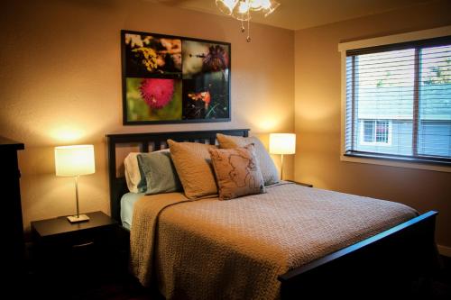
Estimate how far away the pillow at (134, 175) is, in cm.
316.4
